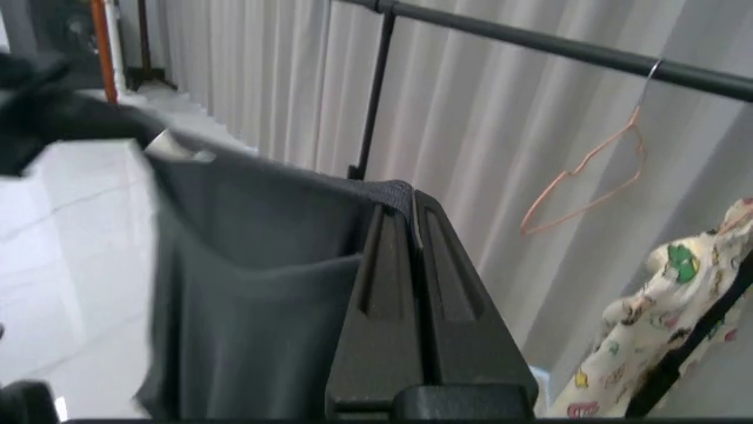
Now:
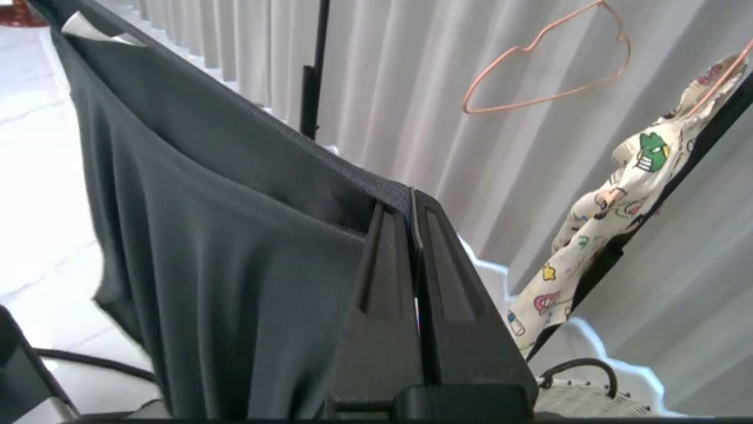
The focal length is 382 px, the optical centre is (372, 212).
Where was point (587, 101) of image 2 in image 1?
[624, 209]
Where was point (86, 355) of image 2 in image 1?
out of view
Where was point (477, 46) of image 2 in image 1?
[511, 152]
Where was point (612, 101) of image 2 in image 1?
[650, 210]
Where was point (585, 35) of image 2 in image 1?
[617, 147]
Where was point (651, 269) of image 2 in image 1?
[714, 393]
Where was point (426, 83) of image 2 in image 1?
[462, 183]
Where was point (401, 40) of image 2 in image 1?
[439, 144]
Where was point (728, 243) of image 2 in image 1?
out of view
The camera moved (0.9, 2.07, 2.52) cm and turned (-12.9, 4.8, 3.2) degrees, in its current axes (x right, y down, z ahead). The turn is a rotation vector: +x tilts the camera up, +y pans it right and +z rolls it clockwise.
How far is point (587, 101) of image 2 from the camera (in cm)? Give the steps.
Same point in image 1: (624, 209)
Lens distortion: small
Without the rotation = (624, 209) rotated by (12.9, -4.8, -3.2) degrees = (584, 111)
Shift in y = 111 - 101 = 10 px
Pixels from centre = 111 - 212 = -101 px
Depth = (focal length * move down - pixels from centre * move ahead) / shift = (382 * 2.07 - (-101) * 2.52) / 10 = (790.74 - (-254.52)) / 10 = 1045.26 / 10 = 104.5 cm
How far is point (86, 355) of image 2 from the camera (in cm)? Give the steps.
Same point in image 1: out of view, so can't triangulate
Depth by eye: about 108.9 cm
